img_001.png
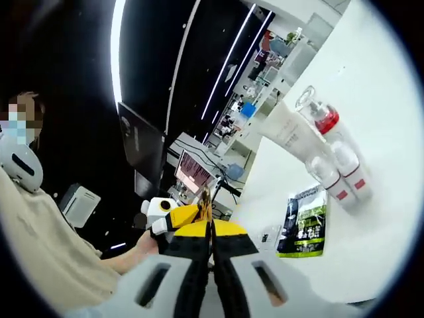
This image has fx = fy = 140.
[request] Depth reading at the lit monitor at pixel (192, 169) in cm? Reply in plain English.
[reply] About 76 centimeters from the camera.
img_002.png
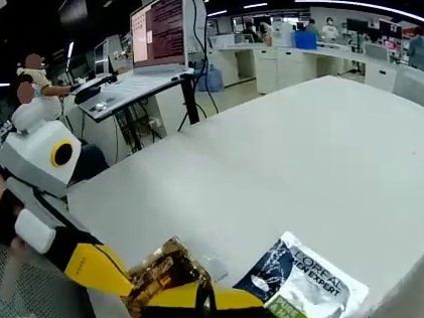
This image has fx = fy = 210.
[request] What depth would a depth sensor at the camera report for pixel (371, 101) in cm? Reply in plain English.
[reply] Its depth is about 56 centimeters.
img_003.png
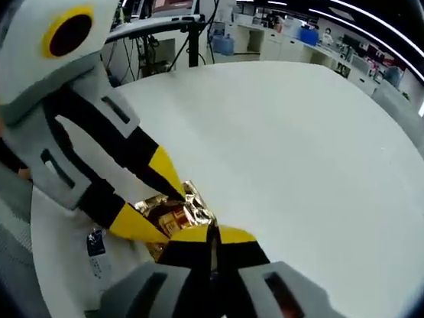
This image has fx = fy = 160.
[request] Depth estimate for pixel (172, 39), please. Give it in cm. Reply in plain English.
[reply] It's roughly 139 centimeters from the lens.
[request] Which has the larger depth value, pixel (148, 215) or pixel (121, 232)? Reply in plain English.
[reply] I think pixel (148, 215).
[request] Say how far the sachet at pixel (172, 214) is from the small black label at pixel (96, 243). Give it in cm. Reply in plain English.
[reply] Around 8 centimeters, point to point.
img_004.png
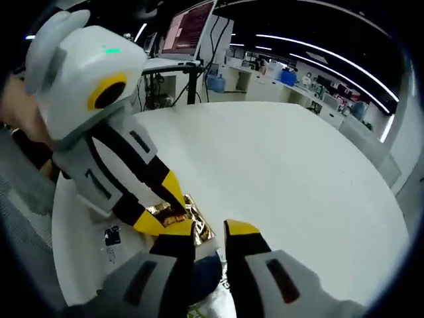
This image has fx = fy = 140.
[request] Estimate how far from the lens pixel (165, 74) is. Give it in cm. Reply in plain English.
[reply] I'd say 142 centimeters.
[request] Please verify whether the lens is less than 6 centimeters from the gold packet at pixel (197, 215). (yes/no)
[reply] No
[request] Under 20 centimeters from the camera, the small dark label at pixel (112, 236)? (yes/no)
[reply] Yes
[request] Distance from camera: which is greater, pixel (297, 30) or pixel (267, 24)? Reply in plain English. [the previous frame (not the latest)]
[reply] Pixel (267, 24) is the farther one.
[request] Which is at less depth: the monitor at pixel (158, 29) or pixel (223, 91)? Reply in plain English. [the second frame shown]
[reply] Closer: the monitor at pixel (158, 29)
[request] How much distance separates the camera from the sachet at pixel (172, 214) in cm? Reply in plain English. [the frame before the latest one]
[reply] Estimated at 13 centimeters.
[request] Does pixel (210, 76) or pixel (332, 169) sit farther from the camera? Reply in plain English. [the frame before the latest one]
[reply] pixel (210, 76)
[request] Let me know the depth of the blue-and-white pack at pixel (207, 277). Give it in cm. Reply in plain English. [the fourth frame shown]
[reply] Close to 10 centimeters.
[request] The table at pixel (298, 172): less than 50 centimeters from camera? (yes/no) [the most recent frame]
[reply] Yes
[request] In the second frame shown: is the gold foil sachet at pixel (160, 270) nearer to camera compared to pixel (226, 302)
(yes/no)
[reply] No
